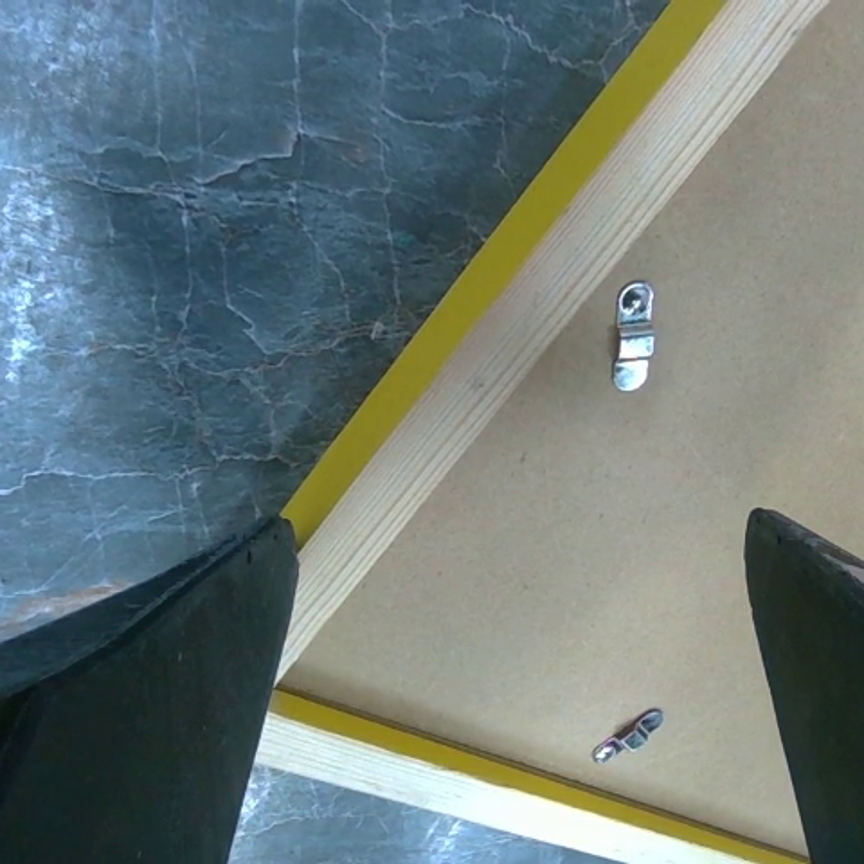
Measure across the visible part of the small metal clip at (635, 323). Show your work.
True span ≈ 2.4 cm
Edges: (631, 390), (638, 282)
Span in pixels = √((638 - 631)² + (390 - 282)²) = 108 px
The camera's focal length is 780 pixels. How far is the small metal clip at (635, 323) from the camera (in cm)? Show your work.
Depth = focal length · true span / span in pixels = 780 · 2.4 / 108 = 17.3 cm
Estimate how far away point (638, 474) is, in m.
0.184
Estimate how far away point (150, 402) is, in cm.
14.8
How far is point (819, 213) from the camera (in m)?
0.169
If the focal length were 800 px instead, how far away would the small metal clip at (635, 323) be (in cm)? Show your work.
Depth = focal length · true span / span in pixels = 800 · 2.4 / 108 = 17.8 cm
